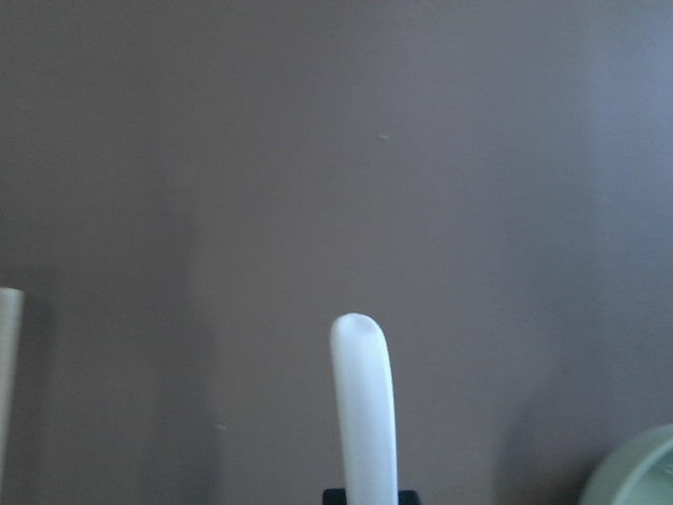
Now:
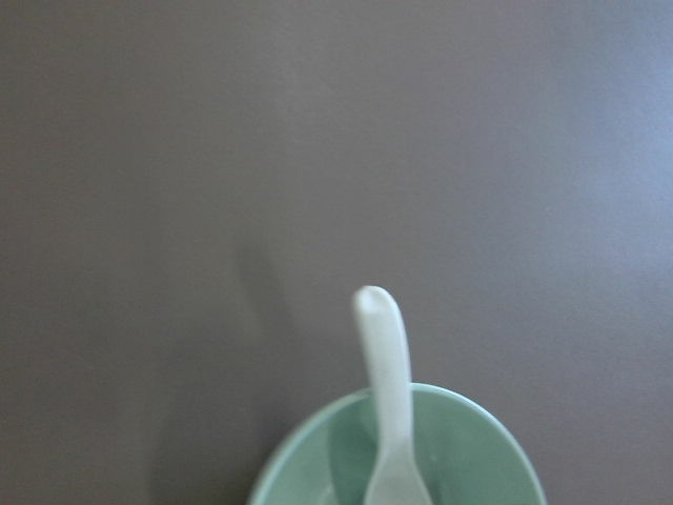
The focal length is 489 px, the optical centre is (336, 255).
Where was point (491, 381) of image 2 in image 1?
out of view
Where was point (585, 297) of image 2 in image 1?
out of view
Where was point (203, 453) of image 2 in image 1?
[552, 457]
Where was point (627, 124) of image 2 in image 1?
out of view
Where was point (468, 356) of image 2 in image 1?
out of view
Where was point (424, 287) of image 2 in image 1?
out of view
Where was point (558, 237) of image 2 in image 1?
out of view
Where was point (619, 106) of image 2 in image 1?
out of view
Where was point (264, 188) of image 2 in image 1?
[581, 242]
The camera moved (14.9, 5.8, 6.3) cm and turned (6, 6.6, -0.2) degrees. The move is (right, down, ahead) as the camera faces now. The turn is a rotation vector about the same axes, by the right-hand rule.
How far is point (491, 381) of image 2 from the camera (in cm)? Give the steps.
Same point in image 1: out of view, so can't triangulate
Depth by eye ≈ 27.1 cm
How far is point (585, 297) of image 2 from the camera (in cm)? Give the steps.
Same point in image 1: out of view, so can't triangulate
Depth by eye ≈ 30.5 cm
